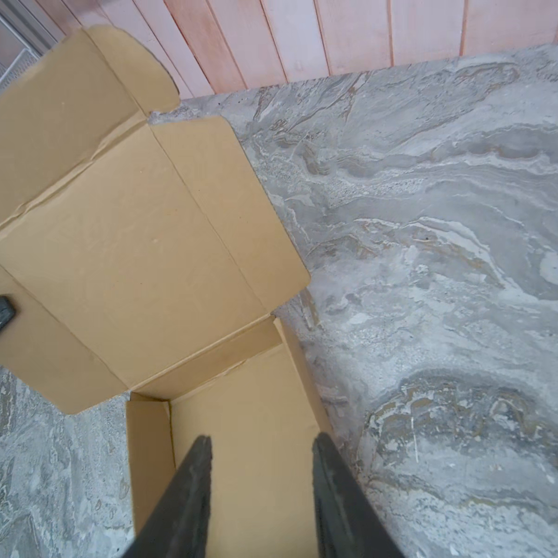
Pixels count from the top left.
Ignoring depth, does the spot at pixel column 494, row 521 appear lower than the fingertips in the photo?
yes
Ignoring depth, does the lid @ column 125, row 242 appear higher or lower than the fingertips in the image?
higher
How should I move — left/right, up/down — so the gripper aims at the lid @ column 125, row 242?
93 millimeters left; 14 millimeters up
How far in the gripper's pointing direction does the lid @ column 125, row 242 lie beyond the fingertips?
approximately 129 millimeters
